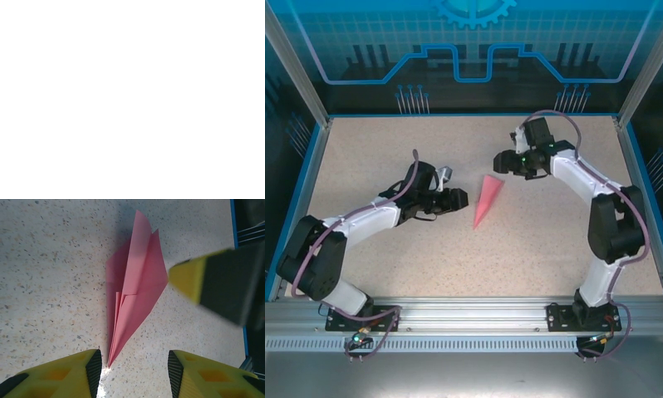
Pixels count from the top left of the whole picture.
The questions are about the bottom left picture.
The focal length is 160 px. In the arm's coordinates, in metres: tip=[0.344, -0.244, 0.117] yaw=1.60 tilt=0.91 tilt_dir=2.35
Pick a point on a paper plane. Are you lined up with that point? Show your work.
Paper plane: pixel (134, 290)
Where the gripper would land if it went straight down: (67, 337)
Offset right in the image ≈ 0.085 m
Offset up in the image ≈ 0.058 m
Image right, in the arm's axes = (cos(yaw), sin(yaw)) = (cos(1.60), sin(1.60)) = (-0.029, 1.000)
Image up, in the arm's axes = (-sin(yaw), cos(yaw)) = (-1.000, -0.029)
Move = offset right · image right + offset up · image up = 0.085 · (-0.029, 1.000) + 0.058 · (-1.000, -0.029) = (-0.060, 0.083) m
Goal = tip + move = (0.344, -0.244) + (-0.060, 0.083) = (0.284, -0.161) m
Distance to move = √((-0.060)² + 0.083²) = 0.102 m
Lined up (within 0.02 m)? 0.102 ≥ 0.02, so no
